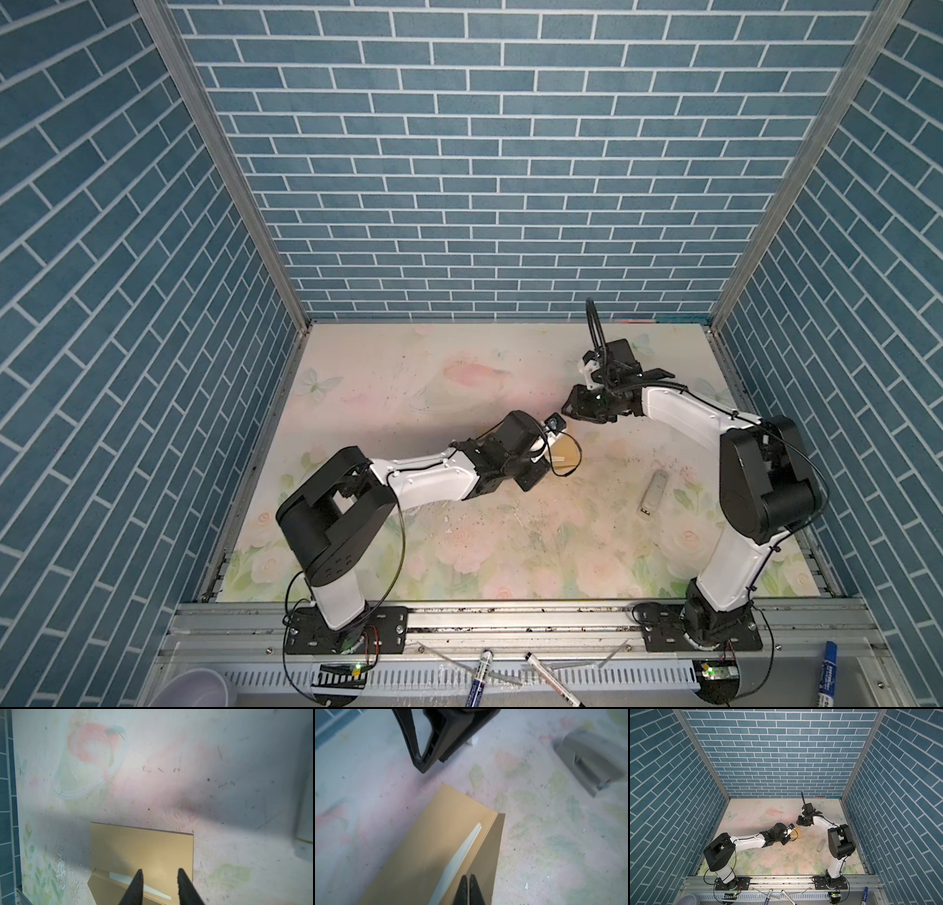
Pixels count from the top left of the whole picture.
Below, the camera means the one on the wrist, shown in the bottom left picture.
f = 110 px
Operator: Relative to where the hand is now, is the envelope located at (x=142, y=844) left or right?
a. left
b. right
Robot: a
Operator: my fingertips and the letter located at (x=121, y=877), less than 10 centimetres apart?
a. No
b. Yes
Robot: a
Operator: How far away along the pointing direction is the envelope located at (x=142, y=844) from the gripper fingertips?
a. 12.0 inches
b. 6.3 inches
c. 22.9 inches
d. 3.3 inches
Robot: d
